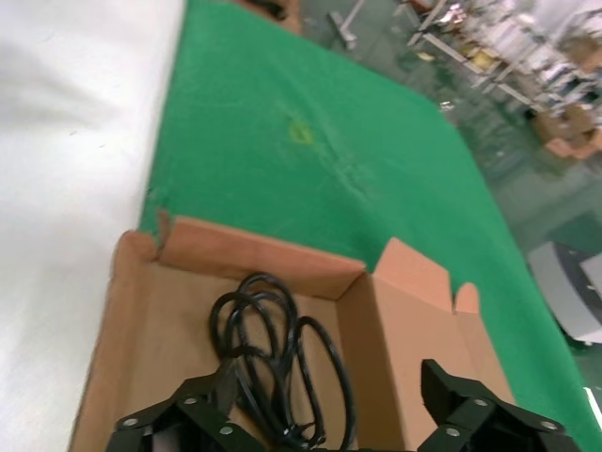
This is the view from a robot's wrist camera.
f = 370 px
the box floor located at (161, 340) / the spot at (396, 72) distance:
3520 mm
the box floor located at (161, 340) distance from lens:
262 mm
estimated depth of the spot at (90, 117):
353 mm
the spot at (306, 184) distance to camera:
445 mm
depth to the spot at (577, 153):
4263 mm
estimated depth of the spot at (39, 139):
313 mm
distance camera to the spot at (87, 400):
190 mm
